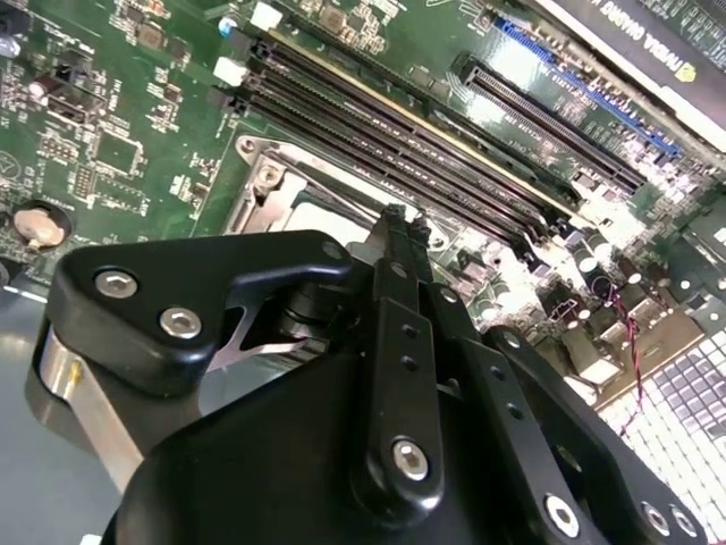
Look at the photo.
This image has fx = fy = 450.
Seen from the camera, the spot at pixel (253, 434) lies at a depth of six centimetres.
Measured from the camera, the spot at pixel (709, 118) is ten centimetres away.
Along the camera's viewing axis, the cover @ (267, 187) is nineteen centimetres out.
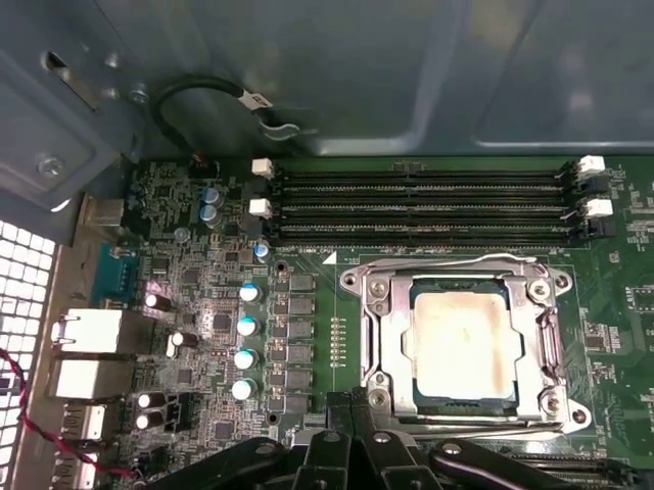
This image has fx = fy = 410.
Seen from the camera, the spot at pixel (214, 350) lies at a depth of eighteen centimetres.
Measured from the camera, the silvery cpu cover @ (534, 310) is seventeen centimetres away.
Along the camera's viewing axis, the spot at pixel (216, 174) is twenty centimetres out.
